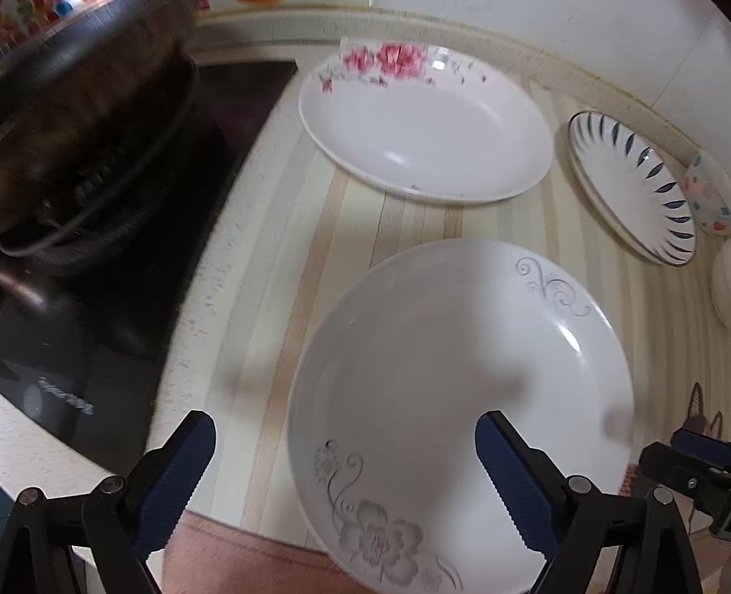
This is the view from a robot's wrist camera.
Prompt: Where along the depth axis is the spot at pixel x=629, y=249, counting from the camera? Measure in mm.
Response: The camera is 244 millimeters from the spot at pixel x=629, y=249.

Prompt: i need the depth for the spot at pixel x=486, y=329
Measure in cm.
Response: About 21.1 centimeters from the camera.

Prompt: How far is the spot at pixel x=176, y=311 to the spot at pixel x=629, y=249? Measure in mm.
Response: That's roughly 381 millimeters.

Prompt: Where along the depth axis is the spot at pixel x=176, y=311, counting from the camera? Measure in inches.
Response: The spot at pixel x=176, y=311 sits about 8.0 inches away.

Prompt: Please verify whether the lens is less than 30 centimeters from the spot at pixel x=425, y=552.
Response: Yep.

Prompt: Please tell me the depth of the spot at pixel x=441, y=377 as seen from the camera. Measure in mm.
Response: That's 199 millimeters.

